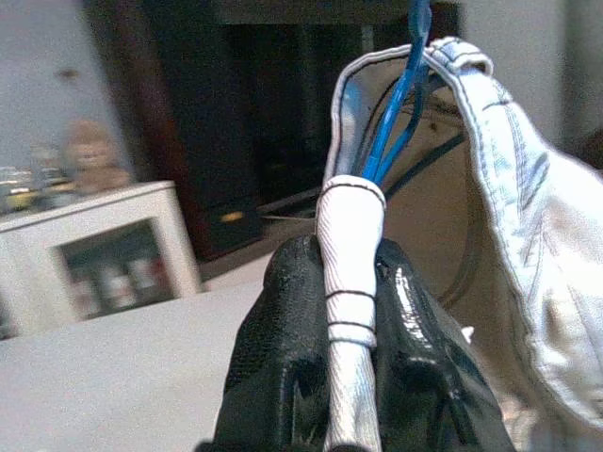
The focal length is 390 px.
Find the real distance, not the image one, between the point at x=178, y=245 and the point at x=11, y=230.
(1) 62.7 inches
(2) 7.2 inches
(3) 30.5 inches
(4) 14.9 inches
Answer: 4
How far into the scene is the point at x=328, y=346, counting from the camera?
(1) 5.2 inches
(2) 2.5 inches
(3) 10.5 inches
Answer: 2
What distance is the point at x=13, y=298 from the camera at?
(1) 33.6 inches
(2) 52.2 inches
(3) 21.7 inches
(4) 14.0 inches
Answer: 1
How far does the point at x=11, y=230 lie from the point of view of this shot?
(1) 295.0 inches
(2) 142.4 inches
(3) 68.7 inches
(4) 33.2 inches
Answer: 4
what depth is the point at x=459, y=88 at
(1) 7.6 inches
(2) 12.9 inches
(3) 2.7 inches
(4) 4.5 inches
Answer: 4
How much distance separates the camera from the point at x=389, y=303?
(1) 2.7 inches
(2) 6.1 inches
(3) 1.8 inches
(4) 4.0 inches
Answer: 1
